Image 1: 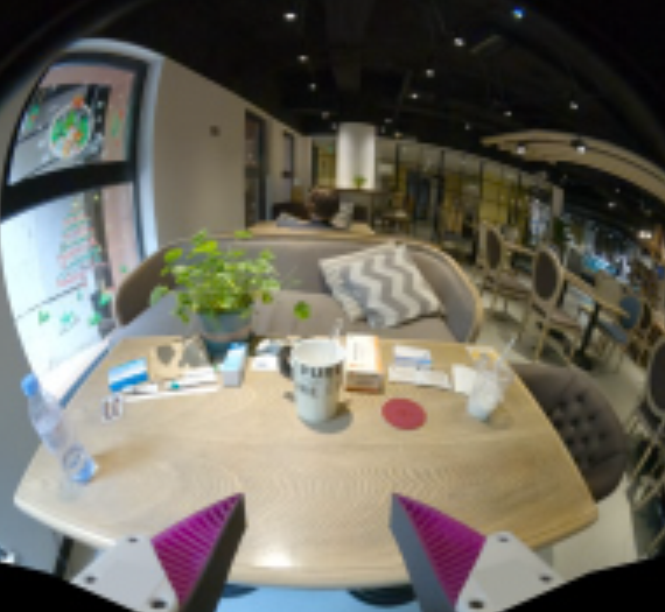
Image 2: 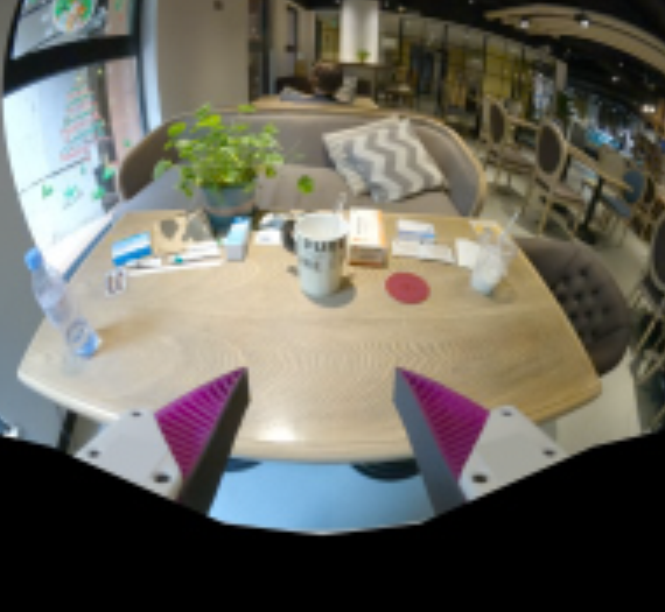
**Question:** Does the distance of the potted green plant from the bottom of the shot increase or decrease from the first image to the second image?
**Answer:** increase

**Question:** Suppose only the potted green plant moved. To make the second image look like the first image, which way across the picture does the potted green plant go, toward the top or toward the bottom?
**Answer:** toward the bottom

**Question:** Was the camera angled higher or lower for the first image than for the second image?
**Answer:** higher

